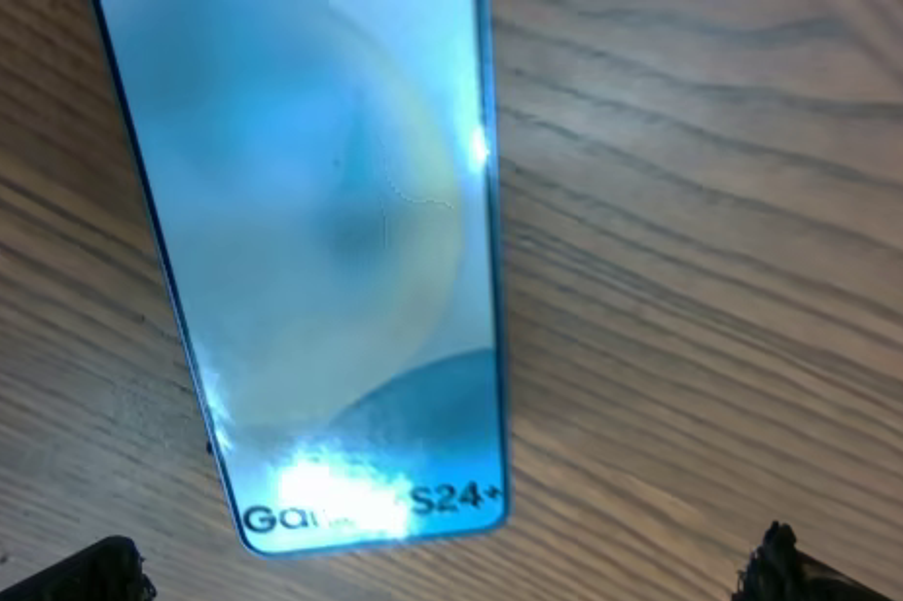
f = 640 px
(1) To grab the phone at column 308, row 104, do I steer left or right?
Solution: My answer: left.
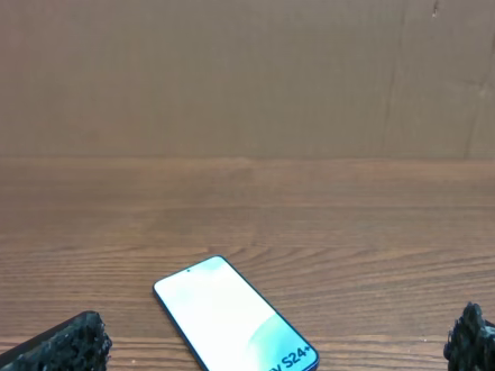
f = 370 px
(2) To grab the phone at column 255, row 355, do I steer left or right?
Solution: My answer: left.
